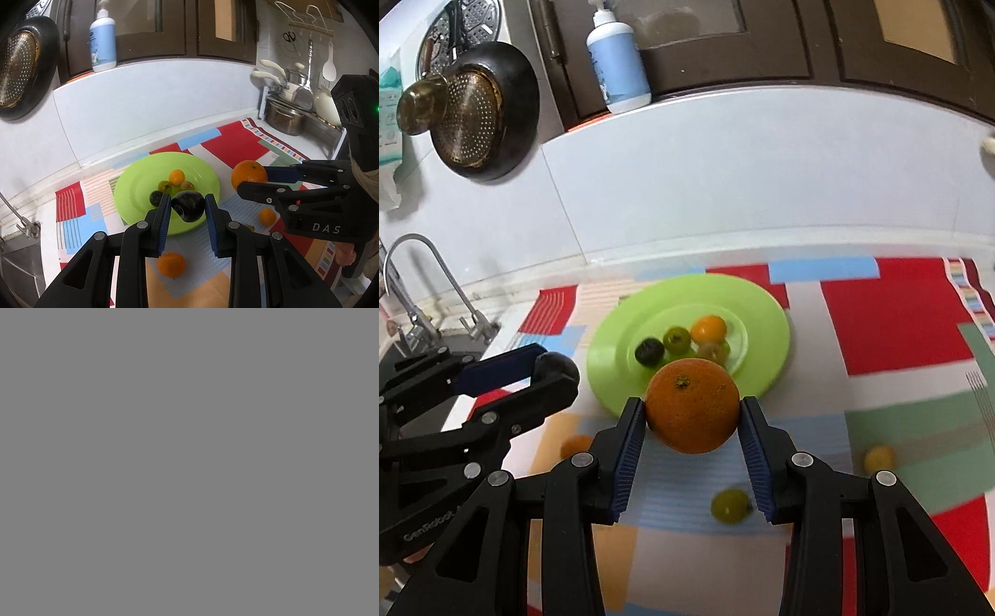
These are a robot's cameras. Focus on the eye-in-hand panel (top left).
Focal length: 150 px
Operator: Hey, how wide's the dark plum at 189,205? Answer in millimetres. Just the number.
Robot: 25
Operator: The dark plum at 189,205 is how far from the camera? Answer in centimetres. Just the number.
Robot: 11.1
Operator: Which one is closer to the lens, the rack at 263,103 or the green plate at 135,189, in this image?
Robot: green plate
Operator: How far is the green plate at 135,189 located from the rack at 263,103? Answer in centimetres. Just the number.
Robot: 60.0
